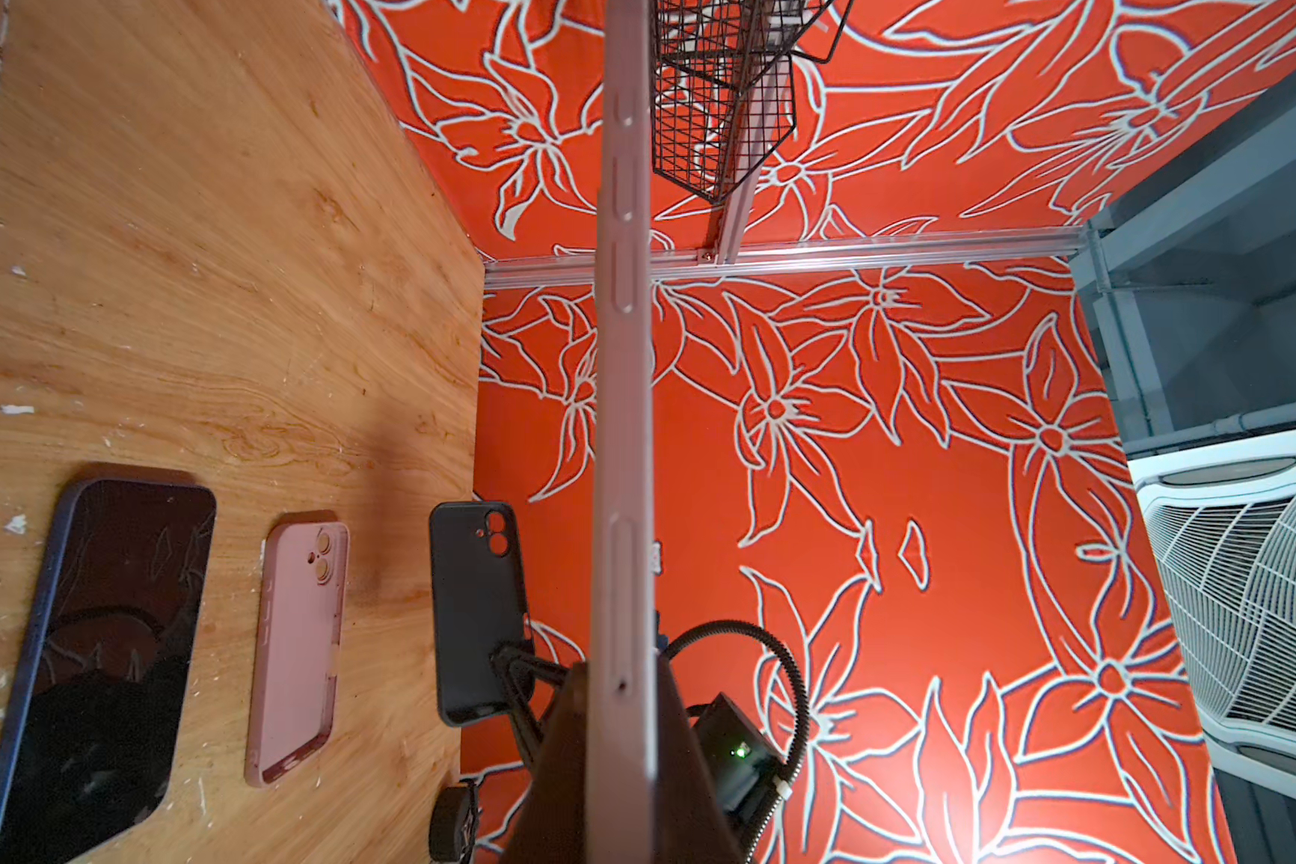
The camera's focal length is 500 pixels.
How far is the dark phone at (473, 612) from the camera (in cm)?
45.1
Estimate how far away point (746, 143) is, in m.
0.584
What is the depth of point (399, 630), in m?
0.496
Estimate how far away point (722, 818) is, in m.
0.061
